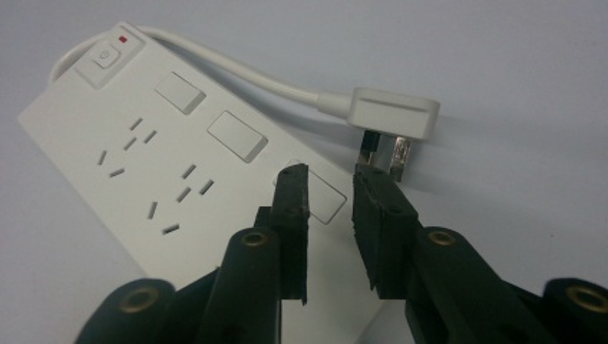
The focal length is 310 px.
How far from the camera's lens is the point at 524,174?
138 millimetres

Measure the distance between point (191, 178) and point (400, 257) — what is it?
101 mm

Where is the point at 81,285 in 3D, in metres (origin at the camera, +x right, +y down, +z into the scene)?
(-0.114, 0.059, 0.159)

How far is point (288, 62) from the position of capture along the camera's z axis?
18.5cm

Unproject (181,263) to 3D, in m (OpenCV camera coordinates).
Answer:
(-0.050, 0.038, 0.127)

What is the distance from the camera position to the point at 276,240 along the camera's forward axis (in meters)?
0.069

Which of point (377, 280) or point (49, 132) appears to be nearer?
point (377, 280)

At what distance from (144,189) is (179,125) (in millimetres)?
35

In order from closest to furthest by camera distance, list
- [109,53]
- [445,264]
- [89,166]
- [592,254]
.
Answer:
[445,264], [592,254], [89,166], [109,53]

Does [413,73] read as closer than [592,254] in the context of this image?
No

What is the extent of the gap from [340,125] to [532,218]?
95mm

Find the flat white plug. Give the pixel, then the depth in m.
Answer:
(393,116), 0.123 m

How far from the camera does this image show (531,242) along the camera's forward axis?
0.128 metres

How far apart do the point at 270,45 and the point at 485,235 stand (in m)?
0.156

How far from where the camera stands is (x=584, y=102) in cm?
14.4

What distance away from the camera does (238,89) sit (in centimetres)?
18.5

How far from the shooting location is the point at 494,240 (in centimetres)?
13.1

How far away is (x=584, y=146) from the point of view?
13.7 centimetres
